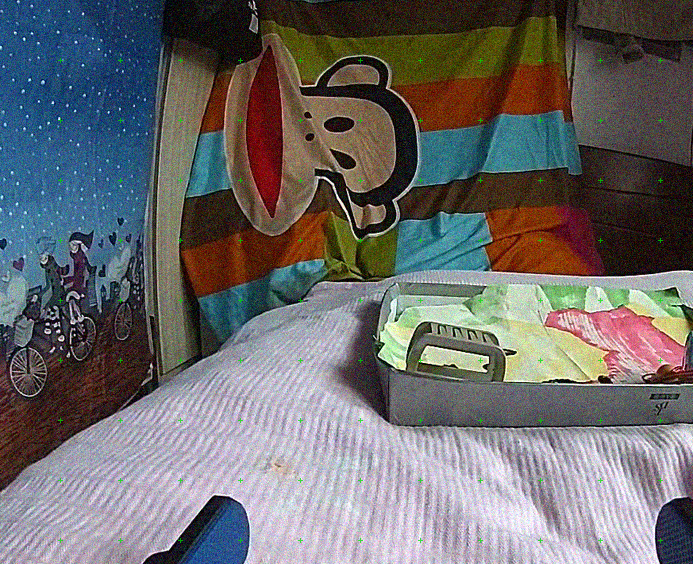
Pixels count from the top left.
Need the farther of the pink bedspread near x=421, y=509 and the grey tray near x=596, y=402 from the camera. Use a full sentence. Measured from the camera, the farther of the pink bedspread near x=421, y=509 and the grey tray near x=596, y=402 is the grey tray.
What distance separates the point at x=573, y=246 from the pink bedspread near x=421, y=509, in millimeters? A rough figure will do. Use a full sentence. Measured in 3D, the distance from the point at x=573, y=246 to the pink bedspread near x=421, y=509 is 1475 mm.
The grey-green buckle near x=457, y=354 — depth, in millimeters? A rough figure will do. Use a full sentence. The grey-green buckle near x=457, y=354 sits 319 mm from the camera.
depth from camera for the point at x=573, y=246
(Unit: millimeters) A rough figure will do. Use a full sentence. The picture puts the point at x=573, y=246 at a depth of 1475 mm.
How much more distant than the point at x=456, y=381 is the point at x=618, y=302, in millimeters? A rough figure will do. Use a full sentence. Taking the point at x=456, y=381 as the reference, the point at x=618, y=302 is farther away by 212 mm.
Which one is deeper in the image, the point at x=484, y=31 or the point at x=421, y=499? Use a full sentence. Between the point at x=421, y=499 and the point at x=484, y=31, the greater distance from the camera belongs to the point at x=484, y=31.
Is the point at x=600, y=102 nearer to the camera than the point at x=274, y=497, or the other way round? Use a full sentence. The nearer to the camera, of the point at x=274, y=497 and the point at x=600, y=102, is the point at x=274, y=497.
